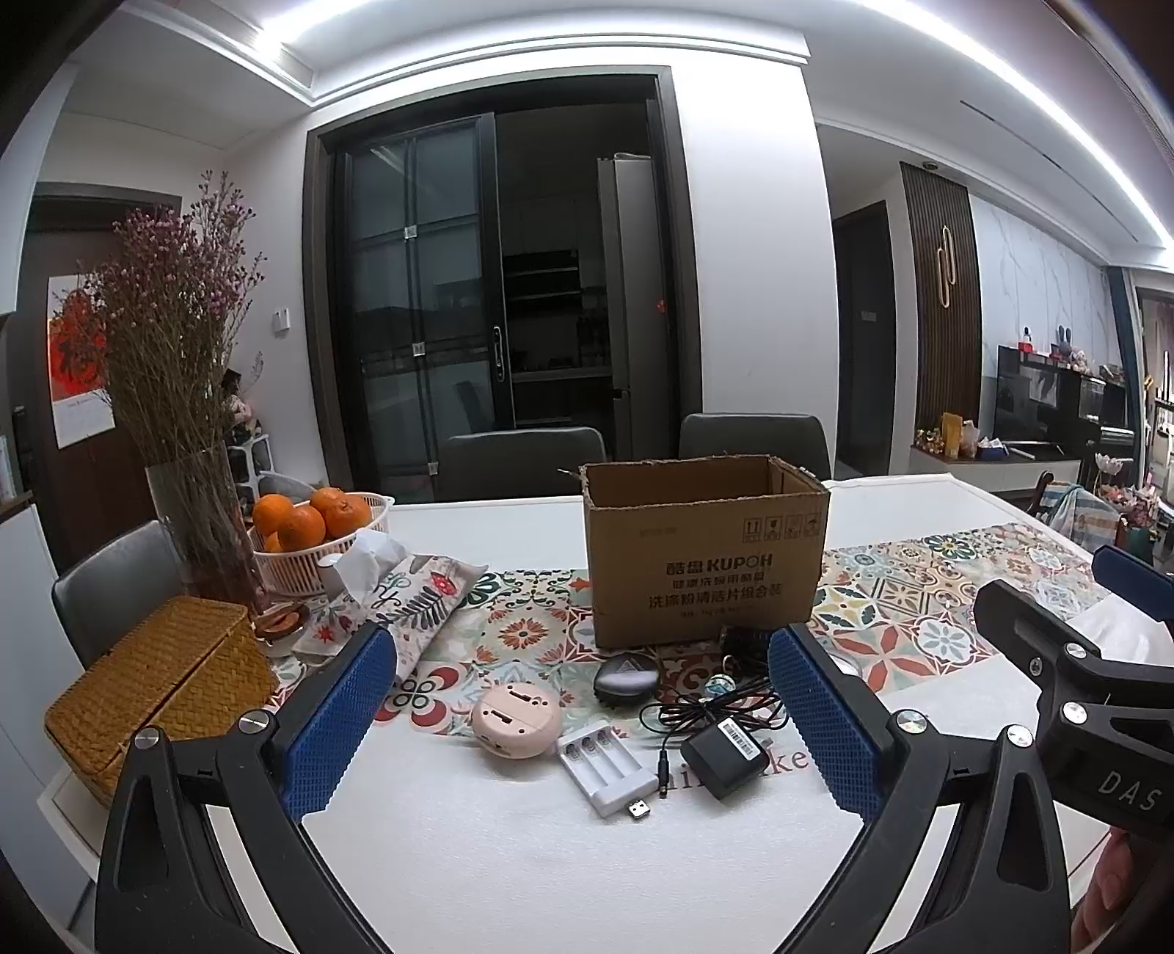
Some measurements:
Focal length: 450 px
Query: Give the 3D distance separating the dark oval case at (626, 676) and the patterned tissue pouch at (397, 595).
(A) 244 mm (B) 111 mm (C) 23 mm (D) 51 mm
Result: (A) 244 mm
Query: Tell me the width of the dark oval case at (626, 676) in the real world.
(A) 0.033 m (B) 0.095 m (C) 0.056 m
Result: (C) 0.056 m
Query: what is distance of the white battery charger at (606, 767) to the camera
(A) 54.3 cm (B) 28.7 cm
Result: (B) 28.7 cm
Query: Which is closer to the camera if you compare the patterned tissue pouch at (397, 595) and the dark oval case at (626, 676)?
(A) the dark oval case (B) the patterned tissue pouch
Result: (A) the dark oval case
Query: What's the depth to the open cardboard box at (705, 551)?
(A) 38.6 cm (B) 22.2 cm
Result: (A) 38.6 cm
